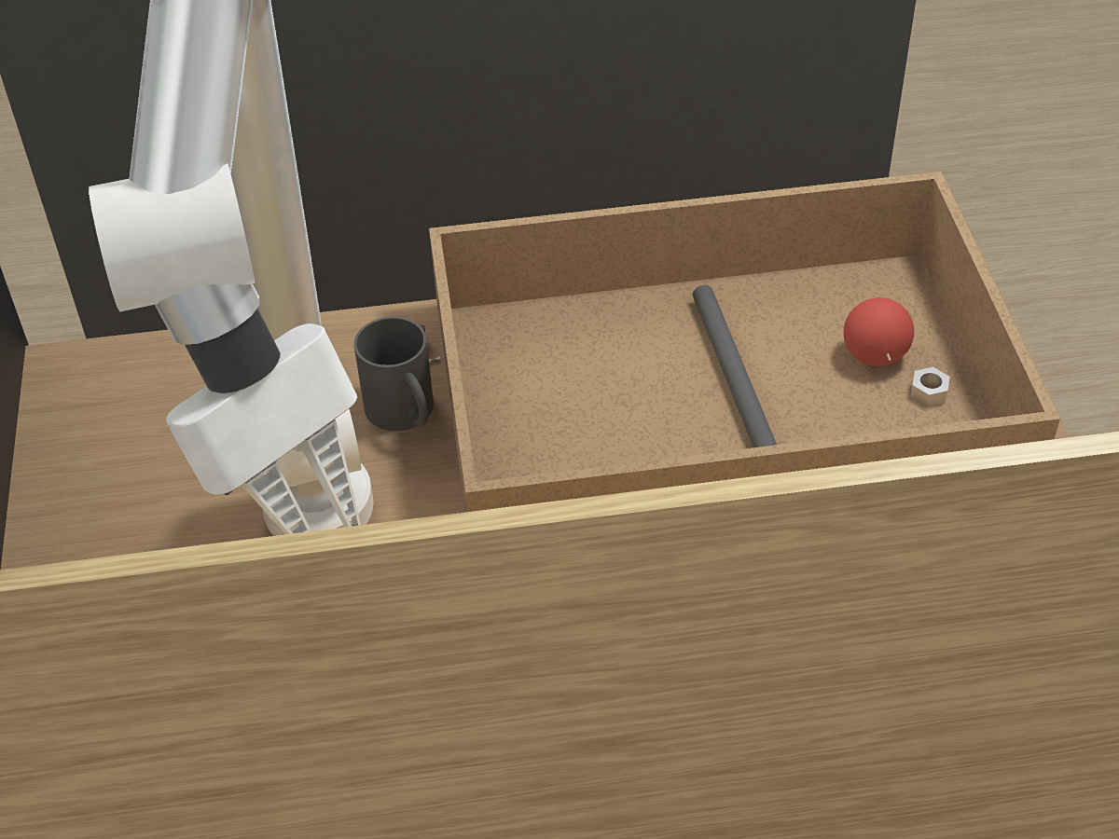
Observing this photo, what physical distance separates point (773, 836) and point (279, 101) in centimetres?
84.7

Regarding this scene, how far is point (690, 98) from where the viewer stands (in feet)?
7.35

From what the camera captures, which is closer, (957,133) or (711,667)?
(711,667)

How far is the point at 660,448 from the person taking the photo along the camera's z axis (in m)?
1.80

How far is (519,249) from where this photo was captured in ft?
6.26

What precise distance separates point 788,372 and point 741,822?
1.762 ft

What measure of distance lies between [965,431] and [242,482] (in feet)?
2.54

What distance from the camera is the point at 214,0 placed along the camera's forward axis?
43.98 inches

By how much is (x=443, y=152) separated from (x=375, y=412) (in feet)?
1.82

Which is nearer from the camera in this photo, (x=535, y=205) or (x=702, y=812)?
(x=702, y=812)

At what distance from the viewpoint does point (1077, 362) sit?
9.308 ft

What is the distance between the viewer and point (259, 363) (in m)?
1.19

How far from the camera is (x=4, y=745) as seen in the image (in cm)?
131.5

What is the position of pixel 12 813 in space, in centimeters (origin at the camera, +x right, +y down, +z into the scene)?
(-45.9, 33.1, 138.8)

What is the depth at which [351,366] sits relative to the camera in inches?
74.97

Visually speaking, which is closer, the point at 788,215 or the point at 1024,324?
the point at 788,215

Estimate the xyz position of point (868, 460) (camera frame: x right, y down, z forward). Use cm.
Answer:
(31.1, 4.2, 166.4)
